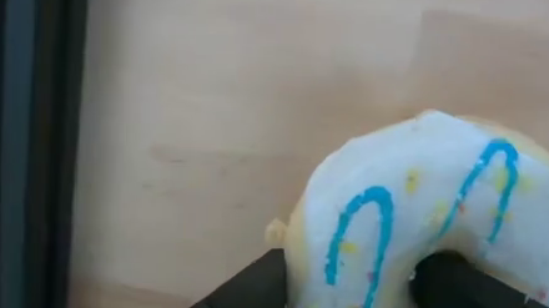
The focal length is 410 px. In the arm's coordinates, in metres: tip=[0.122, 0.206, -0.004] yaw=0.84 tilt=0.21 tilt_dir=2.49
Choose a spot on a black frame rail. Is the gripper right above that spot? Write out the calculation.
Black frame rail: pixel (16, 151)
Spot straight below the gripper: (355, 262)
Error right in the picture ~ -0.085 m
Error up in the picture ~ 0.031 m
Picture right, in the arm's axes = (cos(yaw), sin(yaw)) = (cos(0.84), sin(0.84)) = (0.667, 0.745)
Picture up, in the arm's axes = (-sin(yaw), cos(yaw)) = (-0.745, 0.667)
Move = error right * picture right + error up * picture up = -0.085 * (0.667, 0.745) + 0.031 * (-0.745, 0.667) = (-0.080, -0.043) m
Target = tip + move = (0.122, 0.206) + (-0.080, -0.043) = (0.042, 0.163) m
Distance to move = sqrt((-0.080)**2 + (-0.043)**2) = 0.091 m
Lined up (within 0.02 m)? 0.091 >= 0.02, so no
